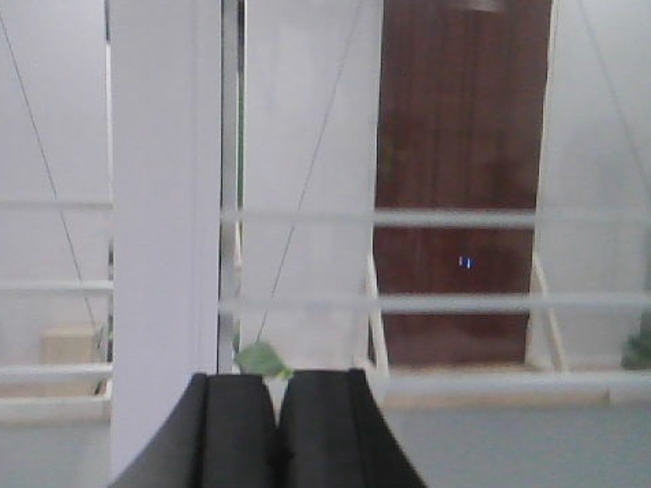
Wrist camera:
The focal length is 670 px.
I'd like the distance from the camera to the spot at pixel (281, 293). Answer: 52.9 cm
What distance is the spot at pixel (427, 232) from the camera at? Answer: 52.6 cm
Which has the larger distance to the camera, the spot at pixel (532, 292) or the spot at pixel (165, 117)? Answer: The spot at pixel (532, 292)
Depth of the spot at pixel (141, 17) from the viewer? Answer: 46.0 cm
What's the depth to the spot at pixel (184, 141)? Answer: 47.7 cm
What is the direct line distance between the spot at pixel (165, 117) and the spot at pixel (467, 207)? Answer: 25.7 cm
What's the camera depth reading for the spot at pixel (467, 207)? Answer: 56.9 cm
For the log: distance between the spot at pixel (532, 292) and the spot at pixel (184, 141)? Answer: 32.6 cm
